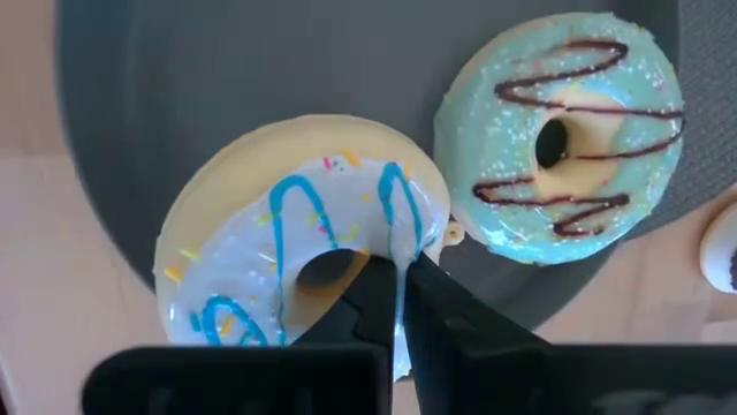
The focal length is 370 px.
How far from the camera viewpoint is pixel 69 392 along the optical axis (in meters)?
0.132

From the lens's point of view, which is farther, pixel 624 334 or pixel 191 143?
pixel 624 334

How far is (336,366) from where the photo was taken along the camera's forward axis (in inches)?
1.35

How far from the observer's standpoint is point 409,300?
9.4 centimetres

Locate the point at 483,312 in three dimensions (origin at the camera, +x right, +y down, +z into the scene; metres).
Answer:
(0.021, 0.019, 0.069)

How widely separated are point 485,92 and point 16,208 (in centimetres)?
14.5

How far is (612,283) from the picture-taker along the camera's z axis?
17.3cm

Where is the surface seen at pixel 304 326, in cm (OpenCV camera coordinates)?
(-1.6, 3.1, 9.7)

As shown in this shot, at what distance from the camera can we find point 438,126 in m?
0.122

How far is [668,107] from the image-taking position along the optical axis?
11.0 cm

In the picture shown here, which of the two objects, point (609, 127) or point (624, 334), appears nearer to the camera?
point (609, 127)

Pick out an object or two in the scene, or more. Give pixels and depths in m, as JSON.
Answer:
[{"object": "green donut", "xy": [564, 138], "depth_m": 0.124}, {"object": "cream donut", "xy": [288, 242], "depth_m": 0.089}]

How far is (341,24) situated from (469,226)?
0.076 meters

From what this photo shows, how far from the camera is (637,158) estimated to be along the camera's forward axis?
4.49 inches

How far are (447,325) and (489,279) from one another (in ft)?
0.311

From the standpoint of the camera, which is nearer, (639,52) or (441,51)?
(639,52)

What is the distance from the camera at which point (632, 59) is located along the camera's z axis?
10.5cm
